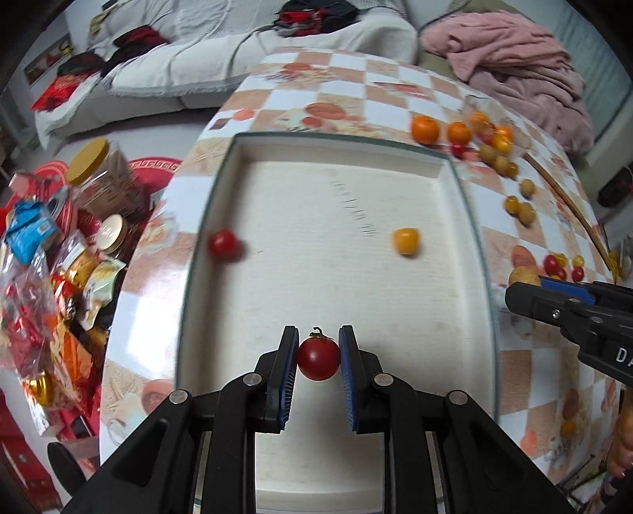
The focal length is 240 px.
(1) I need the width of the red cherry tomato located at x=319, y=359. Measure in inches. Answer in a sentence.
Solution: The real width of the red cherry tomato located at x=319, y=359 is roughly 0.9 in.
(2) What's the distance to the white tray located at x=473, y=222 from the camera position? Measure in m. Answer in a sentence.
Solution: The camera sees the white tray located at x=473, y=222 at a depth of 0.174 m.
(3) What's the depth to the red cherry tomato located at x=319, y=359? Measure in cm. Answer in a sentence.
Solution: The red cherry tomato located at x=319, y=359 has a depth from the camera of 10.9 cm.
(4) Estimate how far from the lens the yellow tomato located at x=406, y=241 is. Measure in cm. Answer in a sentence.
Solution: From where the picture was taken, the yellow tomato located at x=406, y=241 is about 17.5 cm away.
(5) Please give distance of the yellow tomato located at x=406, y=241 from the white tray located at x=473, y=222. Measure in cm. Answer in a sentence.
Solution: The yellow tomato located at x=406, y=241 and the white tray located at x=473, y=222 sit about 6.8 cm from each other.
